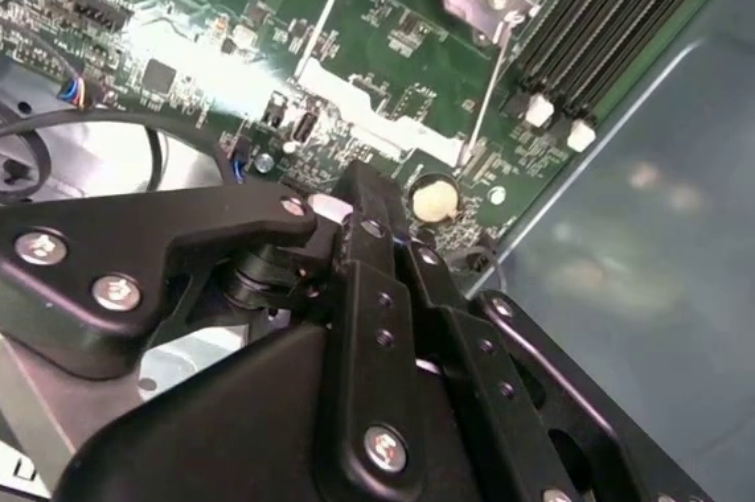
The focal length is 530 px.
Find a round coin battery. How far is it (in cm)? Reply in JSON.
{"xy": [435, 196], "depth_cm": 22.4}
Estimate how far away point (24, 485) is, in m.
0.207
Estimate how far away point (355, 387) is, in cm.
7.2
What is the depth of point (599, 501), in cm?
9.3
